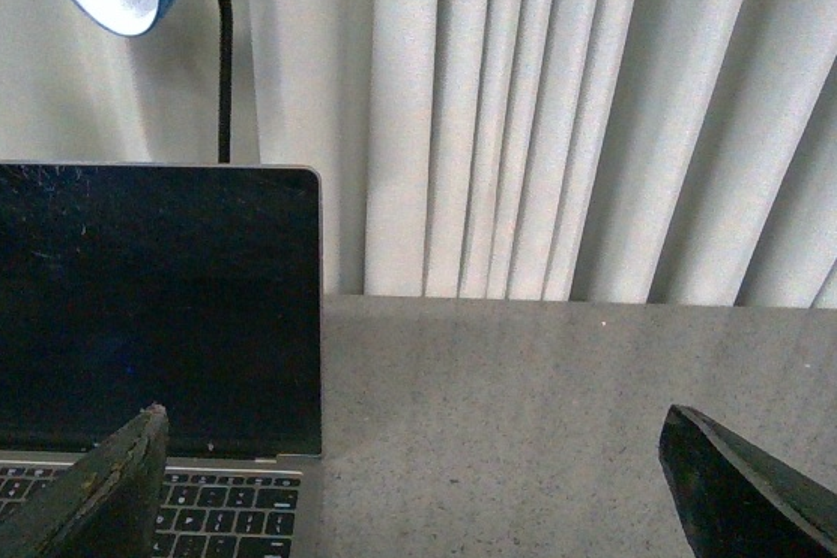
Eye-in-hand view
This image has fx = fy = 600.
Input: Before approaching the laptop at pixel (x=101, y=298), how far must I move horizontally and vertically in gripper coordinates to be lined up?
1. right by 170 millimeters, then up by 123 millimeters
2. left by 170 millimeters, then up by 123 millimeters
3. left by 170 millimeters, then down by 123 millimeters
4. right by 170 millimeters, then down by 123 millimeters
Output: 3
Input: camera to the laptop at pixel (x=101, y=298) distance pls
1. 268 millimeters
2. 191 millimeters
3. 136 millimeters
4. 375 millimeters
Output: 4
